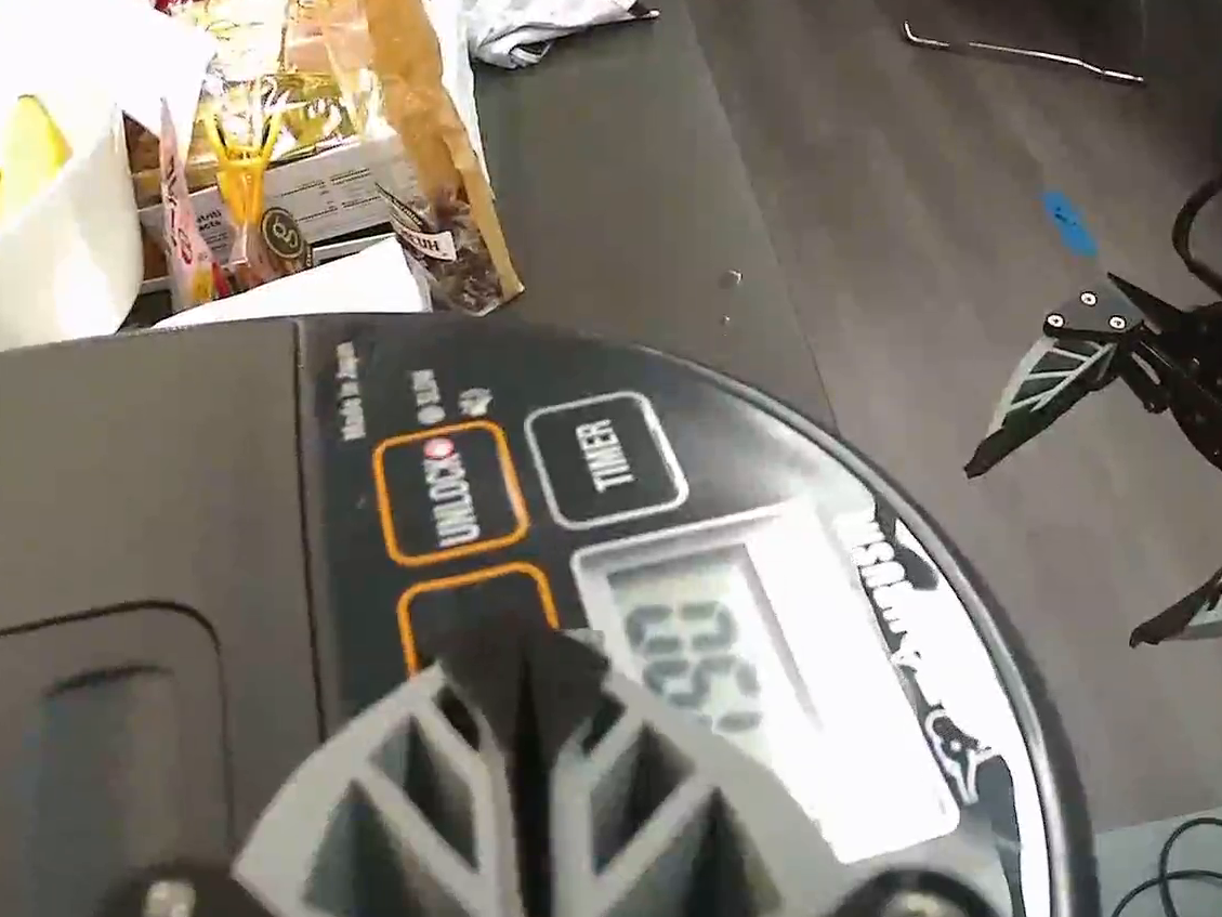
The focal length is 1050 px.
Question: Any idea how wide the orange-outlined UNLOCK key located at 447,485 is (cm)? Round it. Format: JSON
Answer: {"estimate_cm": 2}

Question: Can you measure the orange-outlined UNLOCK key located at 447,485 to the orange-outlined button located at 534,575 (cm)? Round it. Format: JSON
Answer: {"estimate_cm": 2}

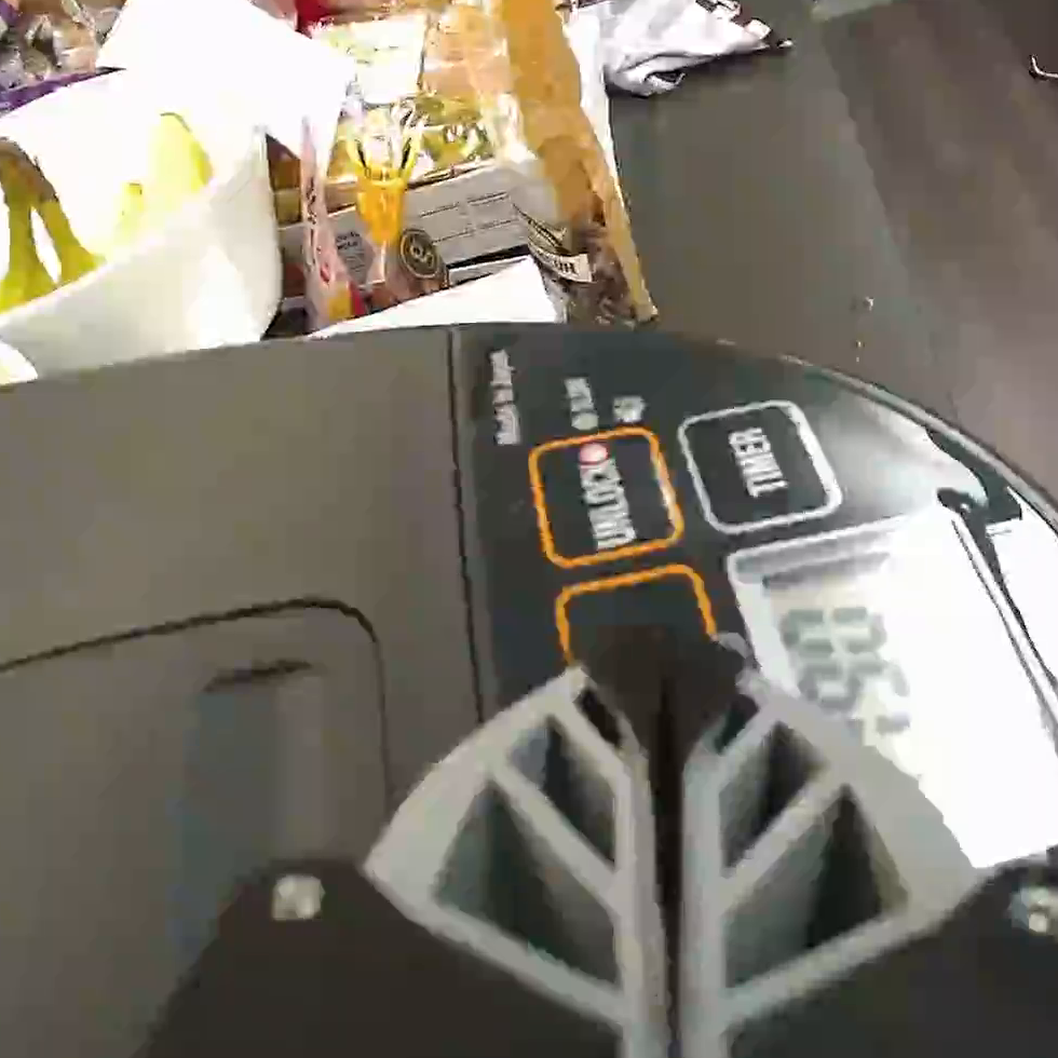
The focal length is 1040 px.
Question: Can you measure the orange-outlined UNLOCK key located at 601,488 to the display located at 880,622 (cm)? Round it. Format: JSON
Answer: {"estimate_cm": 4}

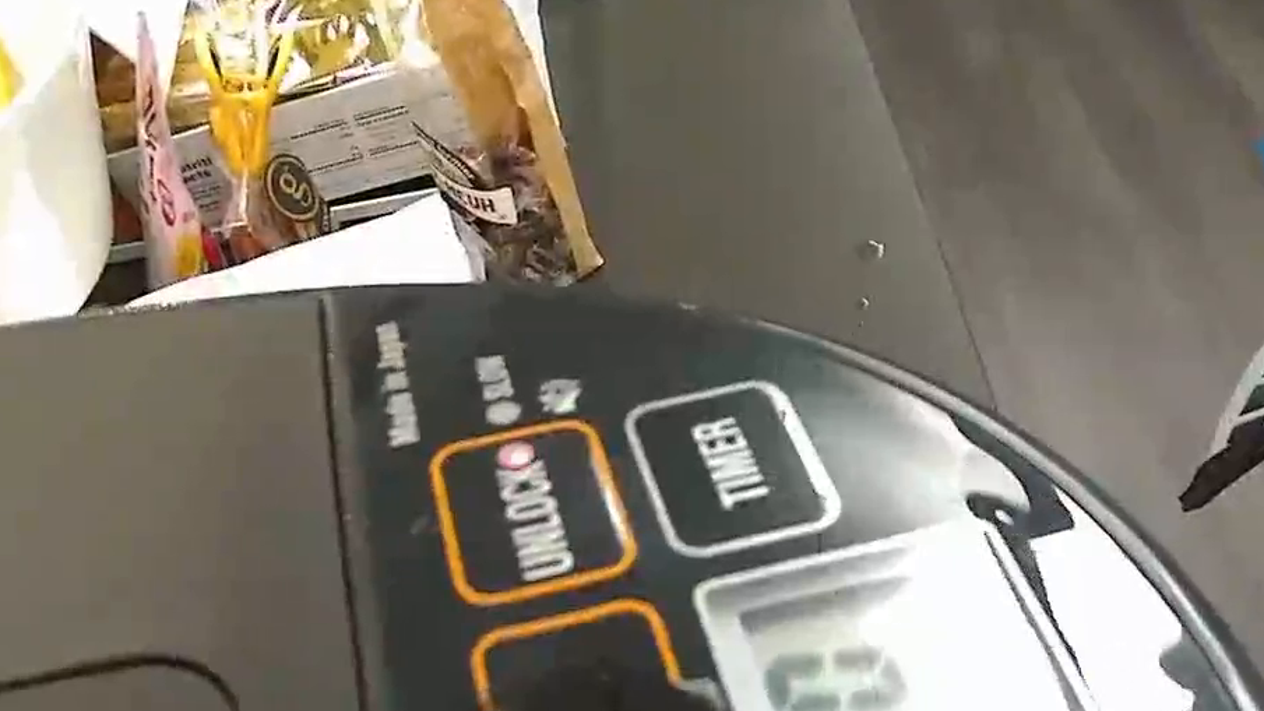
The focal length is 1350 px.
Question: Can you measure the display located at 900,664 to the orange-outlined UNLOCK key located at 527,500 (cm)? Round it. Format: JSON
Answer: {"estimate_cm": 4}

